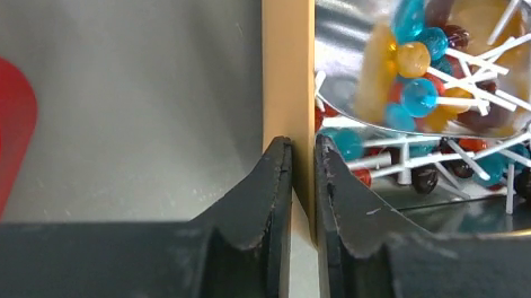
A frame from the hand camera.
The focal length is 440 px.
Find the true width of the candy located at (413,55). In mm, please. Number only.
13
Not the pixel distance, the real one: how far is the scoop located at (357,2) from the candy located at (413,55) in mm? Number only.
30
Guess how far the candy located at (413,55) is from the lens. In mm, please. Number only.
173
